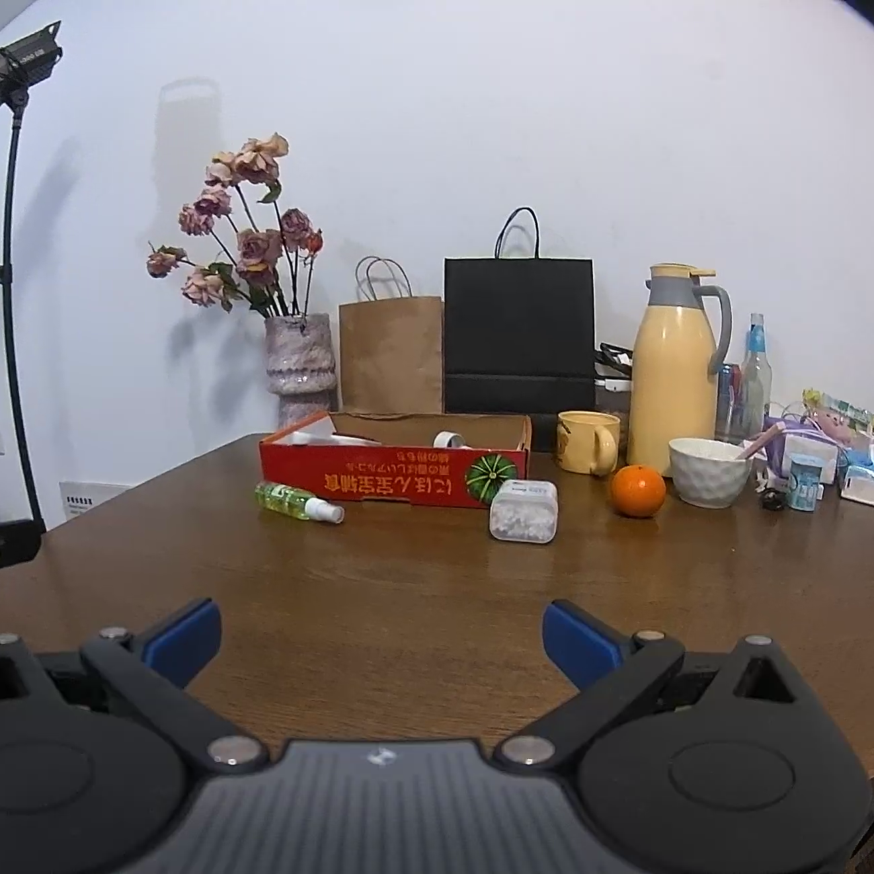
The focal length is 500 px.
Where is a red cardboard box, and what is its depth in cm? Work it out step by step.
Location: (406, 468)
Endpoints: (260, 457), (527, 462)
Span in the image = sqrt((527 - 260)^2 + (462 - 457)^2) = 267 px
Actual span: about 32.7 cm
Depth = focal length * actual span / span in the image = 500 * 32.7 / 267 = 61.2 cm
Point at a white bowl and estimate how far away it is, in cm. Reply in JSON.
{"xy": [708, 474], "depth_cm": 50.6}
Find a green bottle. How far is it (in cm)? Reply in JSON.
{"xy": [282, 499], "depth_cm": 56.2}
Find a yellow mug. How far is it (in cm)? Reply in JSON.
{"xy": [589, 438], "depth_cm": 67.0}
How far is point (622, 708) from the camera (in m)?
0.064
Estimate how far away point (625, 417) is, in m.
0.773
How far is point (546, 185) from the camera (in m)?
0.781
